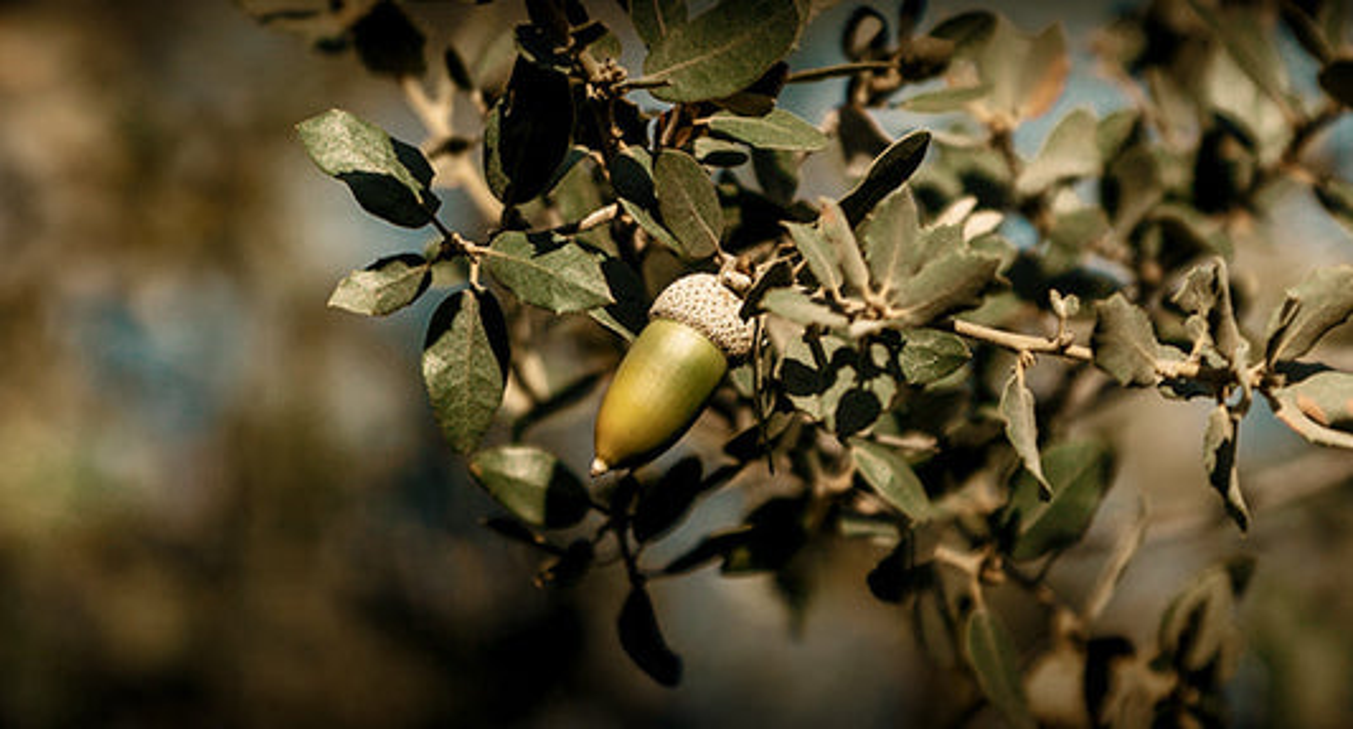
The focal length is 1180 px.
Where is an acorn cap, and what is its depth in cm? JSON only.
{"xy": [706, 313], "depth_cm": 17.8}
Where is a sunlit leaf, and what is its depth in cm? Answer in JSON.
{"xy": [371, 166], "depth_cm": 17.3}
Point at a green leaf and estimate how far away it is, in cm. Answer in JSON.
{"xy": [465, 367], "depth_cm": 17.7}
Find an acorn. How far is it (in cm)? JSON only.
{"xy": [671, 372], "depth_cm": 17.4}
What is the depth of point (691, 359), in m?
0.174
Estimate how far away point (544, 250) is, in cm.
17.5
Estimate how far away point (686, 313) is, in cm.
17.8
